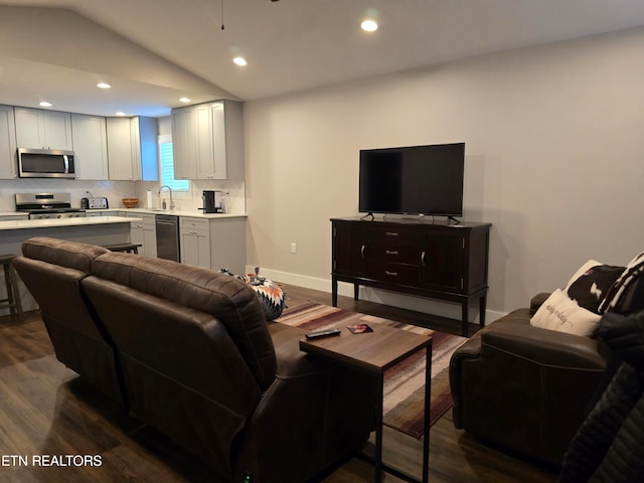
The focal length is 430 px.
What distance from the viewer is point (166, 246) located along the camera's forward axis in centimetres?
654

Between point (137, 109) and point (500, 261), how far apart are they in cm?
572

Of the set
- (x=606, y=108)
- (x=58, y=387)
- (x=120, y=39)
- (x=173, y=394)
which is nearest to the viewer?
(x=173, y=394)

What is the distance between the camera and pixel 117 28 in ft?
15.6

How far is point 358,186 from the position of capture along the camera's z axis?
483 centimetres

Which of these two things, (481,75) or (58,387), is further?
(481,75)

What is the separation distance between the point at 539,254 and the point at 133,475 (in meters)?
3.41

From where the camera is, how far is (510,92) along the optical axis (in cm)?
378

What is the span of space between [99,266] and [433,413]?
2007mm

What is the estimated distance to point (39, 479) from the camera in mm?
1969

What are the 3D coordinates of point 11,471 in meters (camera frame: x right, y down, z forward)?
(-1.45, 1.07, 2.02)

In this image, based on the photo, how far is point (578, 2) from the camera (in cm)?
300

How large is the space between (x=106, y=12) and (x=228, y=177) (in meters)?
2.36

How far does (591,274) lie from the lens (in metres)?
2.45

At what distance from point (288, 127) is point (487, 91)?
255cm

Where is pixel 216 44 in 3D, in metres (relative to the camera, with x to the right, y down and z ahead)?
(-1.13, -2.12, 4.66)

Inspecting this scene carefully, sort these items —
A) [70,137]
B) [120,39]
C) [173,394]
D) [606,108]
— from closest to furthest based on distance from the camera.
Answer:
1. [173,394]
2. [606,108]
3. [120,39]
4. [70,137]

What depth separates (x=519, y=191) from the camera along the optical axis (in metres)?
3.81

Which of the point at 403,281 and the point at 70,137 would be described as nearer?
the point at 403,281

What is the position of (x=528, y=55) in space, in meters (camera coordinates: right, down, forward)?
(1.75, -1.57, 3.66)

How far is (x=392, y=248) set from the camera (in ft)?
13.5

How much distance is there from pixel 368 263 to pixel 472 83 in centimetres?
194
